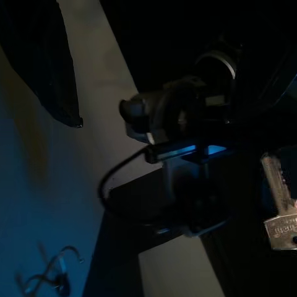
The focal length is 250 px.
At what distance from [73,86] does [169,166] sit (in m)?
0.152

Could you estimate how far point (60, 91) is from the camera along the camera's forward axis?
82 mm

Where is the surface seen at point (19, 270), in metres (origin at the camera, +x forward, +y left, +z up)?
(0.163, 0.090, -0.085)

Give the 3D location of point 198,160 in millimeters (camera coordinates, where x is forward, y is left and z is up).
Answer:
(199, -39, -9)

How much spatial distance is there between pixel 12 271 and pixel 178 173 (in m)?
0.157

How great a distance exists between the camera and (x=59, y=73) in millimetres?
79

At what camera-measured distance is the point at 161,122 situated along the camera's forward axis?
21.1cm

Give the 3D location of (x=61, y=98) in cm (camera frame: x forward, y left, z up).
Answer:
(8.4, 3.0, 1.7)

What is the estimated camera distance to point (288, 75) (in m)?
0.079

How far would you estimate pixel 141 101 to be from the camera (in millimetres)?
233

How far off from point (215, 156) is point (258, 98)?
0.110m

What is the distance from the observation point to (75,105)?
96 millimetres

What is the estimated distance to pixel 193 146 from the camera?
0.624 ft

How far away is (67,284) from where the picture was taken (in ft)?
0.726

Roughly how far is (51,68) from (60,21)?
16 mm

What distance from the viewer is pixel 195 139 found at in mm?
190

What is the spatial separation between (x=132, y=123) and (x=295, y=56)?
177 mm

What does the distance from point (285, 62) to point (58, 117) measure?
0.260ft
